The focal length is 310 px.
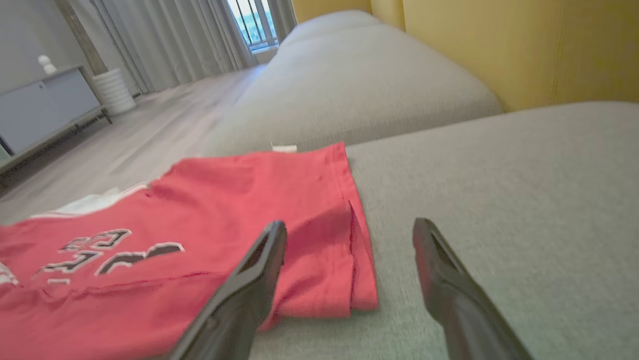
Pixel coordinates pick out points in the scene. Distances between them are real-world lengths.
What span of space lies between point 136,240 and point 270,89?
0.56 m

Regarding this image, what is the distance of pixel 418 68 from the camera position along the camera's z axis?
64.3 cm

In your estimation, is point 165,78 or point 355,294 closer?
point 355,294

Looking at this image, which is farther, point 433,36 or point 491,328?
point 433,36

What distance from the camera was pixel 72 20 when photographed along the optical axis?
2760 millimetres

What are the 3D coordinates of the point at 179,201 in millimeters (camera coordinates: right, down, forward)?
(-138, 22, 321)

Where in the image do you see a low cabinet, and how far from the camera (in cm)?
[20, 115], 203.5 cm

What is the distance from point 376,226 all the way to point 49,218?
0.38m

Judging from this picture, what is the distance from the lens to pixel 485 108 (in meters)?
0.51

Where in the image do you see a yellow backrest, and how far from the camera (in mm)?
(541, 21), 425 mm

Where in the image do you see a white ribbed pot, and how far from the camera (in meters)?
(111, 90), 2.942 meters

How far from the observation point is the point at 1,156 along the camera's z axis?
6.181ft

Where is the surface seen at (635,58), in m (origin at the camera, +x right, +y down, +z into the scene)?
(0.430, -0.169, 0.390)

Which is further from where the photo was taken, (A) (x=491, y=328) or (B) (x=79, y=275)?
(B) (x=79, y=275)

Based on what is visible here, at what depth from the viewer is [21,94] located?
6.815ft

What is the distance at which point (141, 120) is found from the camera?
2613 mm

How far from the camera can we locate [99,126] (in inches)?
111.65

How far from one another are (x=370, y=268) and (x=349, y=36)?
1.15m

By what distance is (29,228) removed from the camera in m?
0.36

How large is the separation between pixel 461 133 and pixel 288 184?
7.72 inches
